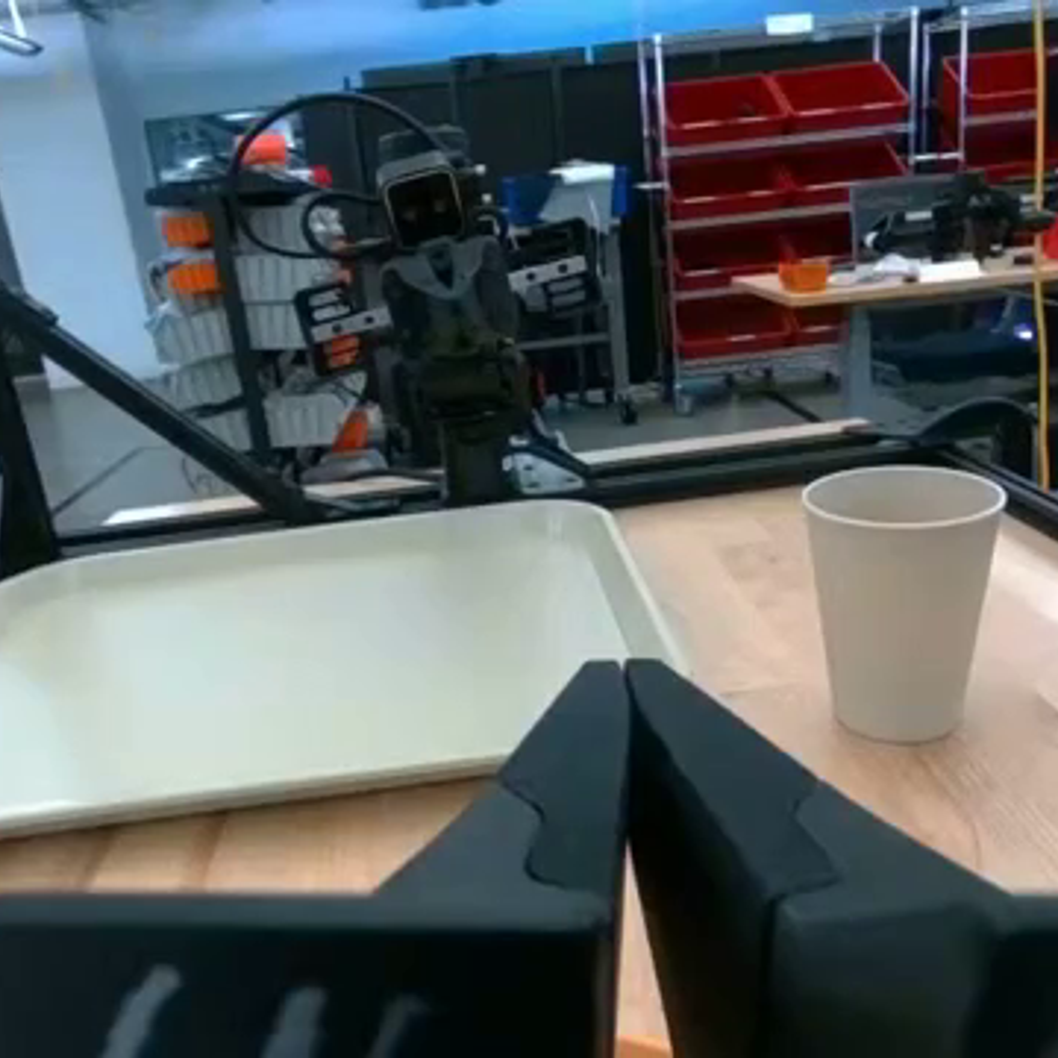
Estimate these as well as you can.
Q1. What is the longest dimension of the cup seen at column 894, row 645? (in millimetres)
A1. About 121 millimetres, I think.

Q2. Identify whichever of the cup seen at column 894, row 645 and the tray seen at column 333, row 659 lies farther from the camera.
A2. That would be the tray.

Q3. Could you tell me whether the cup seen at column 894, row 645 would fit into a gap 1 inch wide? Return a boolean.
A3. false

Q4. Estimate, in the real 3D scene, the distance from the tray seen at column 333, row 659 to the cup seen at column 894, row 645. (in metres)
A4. It's about 0.300 metres.

